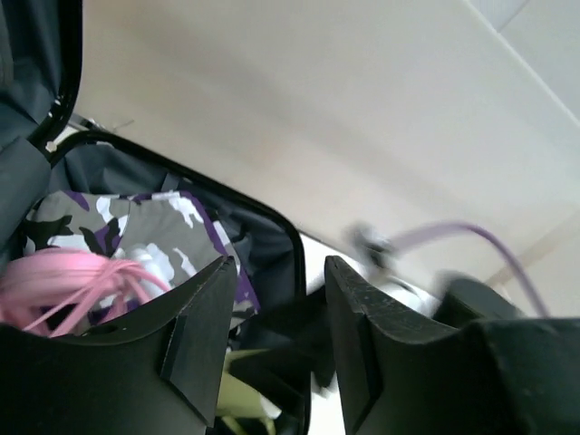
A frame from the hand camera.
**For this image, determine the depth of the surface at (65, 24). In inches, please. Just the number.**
15.7

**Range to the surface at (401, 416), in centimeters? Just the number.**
5.8

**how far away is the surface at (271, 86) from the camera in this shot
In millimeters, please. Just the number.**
657

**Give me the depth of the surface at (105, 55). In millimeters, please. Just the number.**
619

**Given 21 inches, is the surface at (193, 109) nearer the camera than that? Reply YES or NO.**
NO

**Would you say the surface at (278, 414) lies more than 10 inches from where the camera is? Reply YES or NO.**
YES

